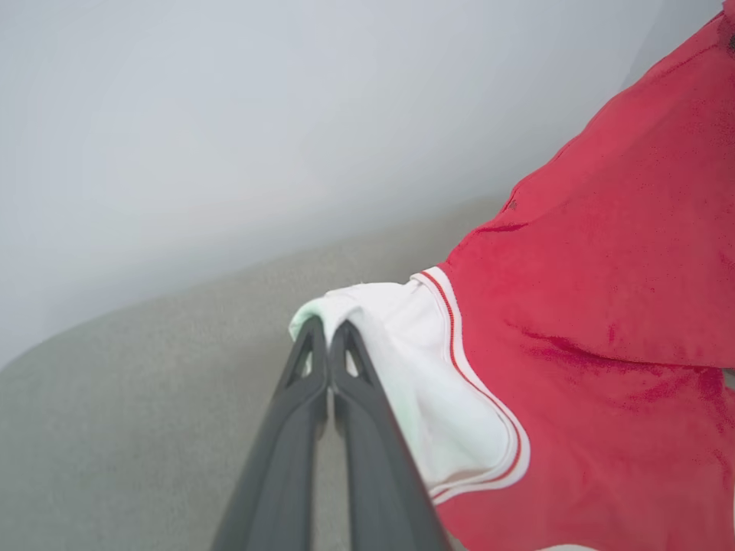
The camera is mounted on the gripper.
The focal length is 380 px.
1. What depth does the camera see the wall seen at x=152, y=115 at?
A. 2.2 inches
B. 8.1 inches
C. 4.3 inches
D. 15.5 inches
D. 15.5 inches
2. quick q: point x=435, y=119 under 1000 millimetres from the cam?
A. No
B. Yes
B. Yes
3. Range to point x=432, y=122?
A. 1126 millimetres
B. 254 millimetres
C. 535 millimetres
C. 535 millimetres
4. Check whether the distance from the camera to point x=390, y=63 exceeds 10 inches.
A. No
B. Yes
B. Yes
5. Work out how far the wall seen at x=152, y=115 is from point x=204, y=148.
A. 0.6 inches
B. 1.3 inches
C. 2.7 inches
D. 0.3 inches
C. 2.7 inches
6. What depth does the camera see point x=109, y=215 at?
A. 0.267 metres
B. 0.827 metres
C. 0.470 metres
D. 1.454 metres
C. 0.470 metres
